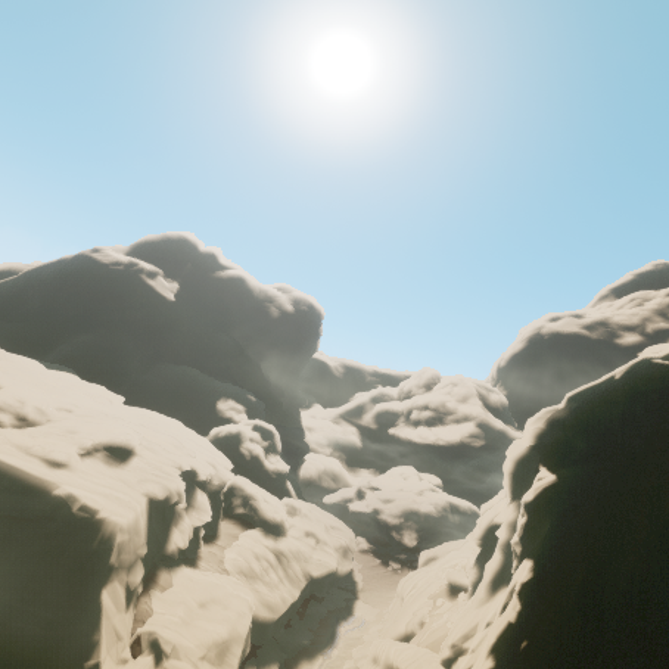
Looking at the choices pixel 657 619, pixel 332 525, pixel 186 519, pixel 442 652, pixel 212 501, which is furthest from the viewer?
pixel 332 525

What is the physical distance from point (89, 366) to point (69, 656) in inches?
1523

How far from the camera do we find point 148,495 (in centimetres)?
2589

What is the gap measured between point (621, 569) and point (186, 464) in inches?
946

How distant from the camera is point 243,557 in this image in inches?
1267

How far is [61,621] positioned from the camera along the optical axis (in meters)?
19.2

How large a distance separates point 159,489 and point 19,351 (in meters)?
36.1

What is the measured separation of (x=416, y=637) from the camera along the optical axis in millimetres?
26639

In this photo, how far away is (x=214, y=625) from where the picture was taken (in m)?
24.0

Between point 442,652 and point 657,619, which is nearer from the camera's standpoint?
point 657,619

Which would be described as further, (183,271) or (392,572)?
(183,271)

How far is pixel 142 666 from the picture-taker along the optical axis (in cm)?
2029

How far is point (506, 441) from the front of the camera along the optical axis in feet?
246

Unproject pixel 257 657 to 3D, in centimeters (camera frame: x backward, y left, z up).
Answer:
(-2812, 425, -1779)

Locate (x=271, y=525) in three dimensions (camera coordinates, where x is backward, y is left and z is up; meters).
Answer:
(-36.56, 4.59, -13.94)

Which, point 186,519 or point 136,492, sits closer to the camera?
point 136,492

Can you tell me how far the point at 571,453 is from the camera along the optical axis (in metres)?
20.3

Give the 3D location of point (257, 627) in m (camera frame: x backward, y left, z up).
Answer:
(-29.08, 4.42, -16.72)

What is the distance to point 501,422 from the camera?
252 feet

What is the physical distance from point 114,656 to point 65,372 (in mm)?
31301

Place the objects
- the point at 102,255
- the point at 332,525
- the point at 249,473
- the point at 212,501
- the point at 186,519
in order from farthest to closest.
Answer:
the point at 102,255, the point at 249,473, the point at 332,525, the point at 212,501, the point at 186,519

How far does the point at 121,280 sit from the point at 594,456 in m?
56.6

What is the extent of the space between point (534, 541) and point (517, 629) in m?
3.10
